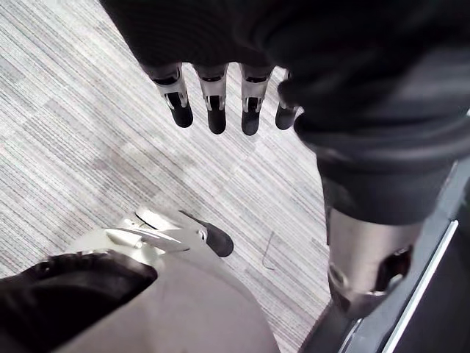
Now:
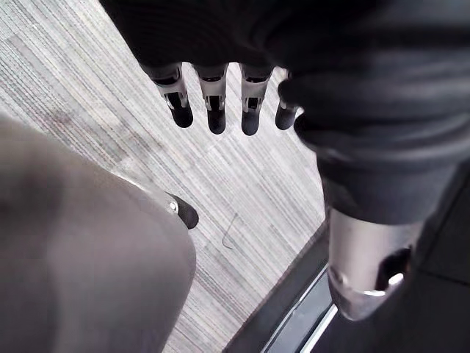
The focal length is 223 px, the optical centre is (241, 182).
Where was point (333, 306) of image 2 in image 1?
[399, 324]
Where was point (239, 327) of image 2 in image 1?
[296, 352]
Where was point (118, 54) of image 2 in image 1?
[140, 97]
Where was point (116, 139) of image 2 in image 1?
[148, 176]
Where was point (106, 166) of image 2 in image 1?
[142, 203]
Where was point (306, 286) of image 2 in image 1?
hidden
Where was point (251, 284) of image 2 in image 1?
[301, 306]
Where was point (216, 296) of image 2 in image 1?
hidden
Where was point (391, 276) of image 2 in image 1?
on the gripper
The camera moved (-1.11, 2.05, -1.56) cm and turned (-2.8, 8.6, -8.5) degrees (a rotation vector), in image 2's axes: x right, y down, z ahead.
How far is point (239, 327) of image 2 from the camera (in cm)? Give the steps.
Same point in image 1: (296, 352)
Lens distortion: small
With the camera's turn undone = (296, 352) rotated by (2.8, -8.6, 8.5) degrees = (237, 336)
Shift in y = 336 - 327 = 9 px, too small to triangulate
Estimated depth ≈ 65.4 cm
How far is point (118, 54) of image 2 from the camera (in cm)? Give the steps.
Same point in image 1: (140, 97)
Lens distortion: small
With the camera's turn undone = (140, 97) rotated by (2.8, -8.6, 8.5) degrees = (110, 58)
Shift in x = 110 - 118 = -8 px, too small to triangulate
Estimated depth ≈ 55.3 cm
